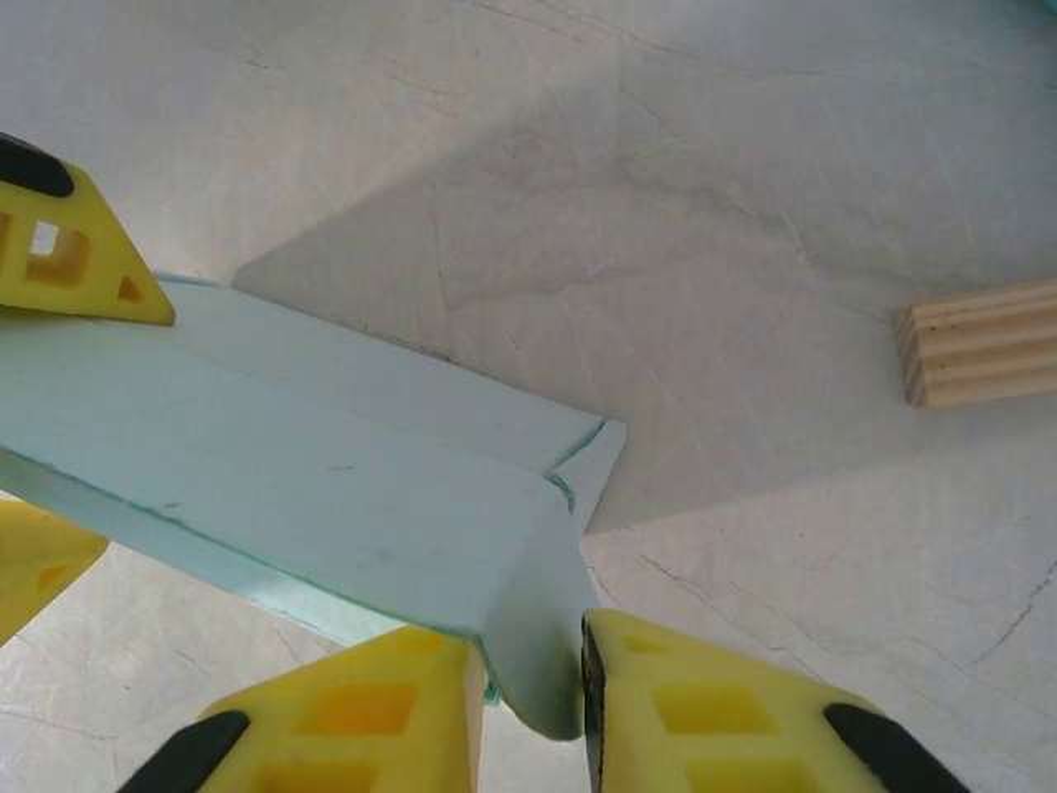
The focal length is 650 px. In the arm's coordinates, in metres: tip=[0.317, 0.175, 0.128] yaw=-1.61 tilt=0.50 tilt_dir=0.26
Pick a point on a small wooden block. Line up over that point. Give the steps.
Small wooden block: pixel (981, 346)
Spot straight below the gripper: (531, 643)
Gap right in the image ≈ 0.107 m
Gap up in the image ≈ 0.049 m
Image right, in the arm's axes = (cos(yaw), sin(yaw)) = (cos(-1.61), sin(-1.61)) = (-0.039, -0.999)
Image up, in the arm's axes = (-sin(yaw), cos(yaw)) = (0.999, -0.039)
Move = gap right × image right + gap up × image up = 0.107 × (-0.039, -0.999) + 0.049 × (0.999, -0.039) = (0.045, -0.109) m
Goal = tip + move = (0.317, 0.175) + (0.045, -0.109) = (0.362, 0.066) m
Length of the move = √(0.045² + (-0.109)²) = 0.118 m
Lined up to begin with (within 0.02 m)? 0.118 ≥ 0.02, so no
